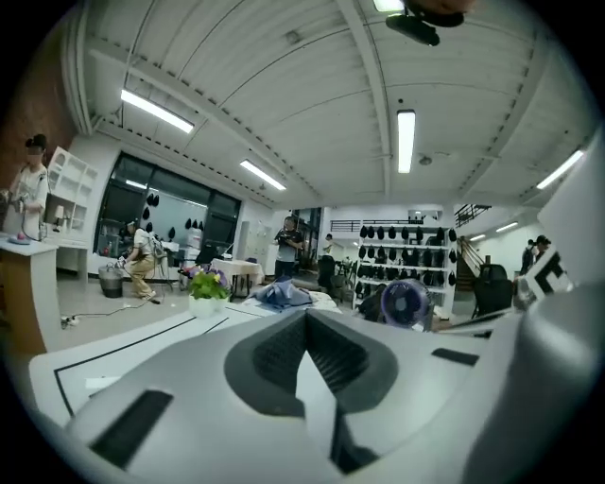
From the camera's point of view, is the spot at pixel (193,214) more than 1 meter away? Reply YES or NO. YES
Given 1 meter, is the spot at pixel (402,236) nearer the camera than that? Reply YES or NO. NO
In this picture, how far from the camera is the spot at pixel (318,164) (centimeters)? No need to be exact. Approximately 274 centimeters
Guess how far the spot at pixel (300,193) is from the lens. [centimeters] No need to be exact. Approximately 419 centimeters
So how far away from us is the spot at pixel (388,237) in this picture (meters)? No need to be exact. Approximately 2.86 meters
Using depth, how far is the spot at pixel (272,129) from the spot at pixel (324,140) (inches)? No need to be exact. Approximately 34 inches
